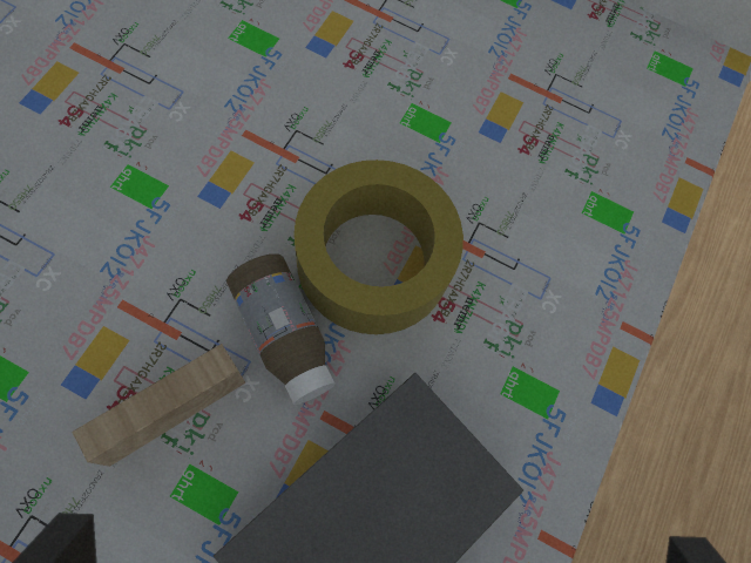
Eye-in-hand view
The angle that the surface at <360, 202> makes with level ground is 90°.
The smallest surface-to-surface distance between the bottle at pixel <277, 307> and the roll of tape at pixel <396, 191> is 0.005 meters.
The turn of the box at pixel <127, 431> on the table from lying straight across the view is 34°.
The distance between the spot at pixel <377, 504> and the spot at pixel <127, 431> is 0.156 meters.
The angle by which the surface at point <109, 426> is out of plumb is 90°.
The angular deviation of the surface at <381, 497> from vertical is 90°.
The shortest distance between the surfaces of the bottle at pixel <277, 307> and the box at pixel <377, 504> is 0.030 meters.
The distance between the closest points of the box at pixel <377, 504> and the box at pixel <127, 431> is 0.074 meters.
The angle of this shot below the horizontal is 69°.
